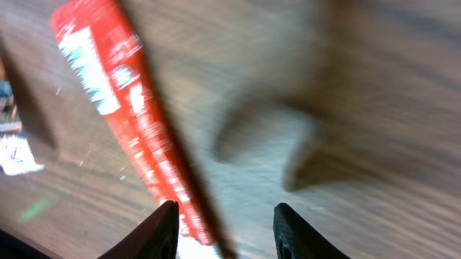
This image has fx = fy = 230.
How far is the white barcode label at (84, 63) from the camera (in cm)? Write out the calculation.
Actual span ≈ 3.4 cm
Opposite edges: (72, 33), (104, 114)
Span in the image = sqrt((104 - 72)^2 + (114 - 33)^2) = 87 px
Distance = focal length * actual span / span in the image = 230 * 3.4 / 87 = 9.0 cm
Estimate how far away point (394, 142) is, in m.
0.077
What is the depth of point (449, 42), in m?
0.061
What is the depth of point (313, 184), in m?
0.097
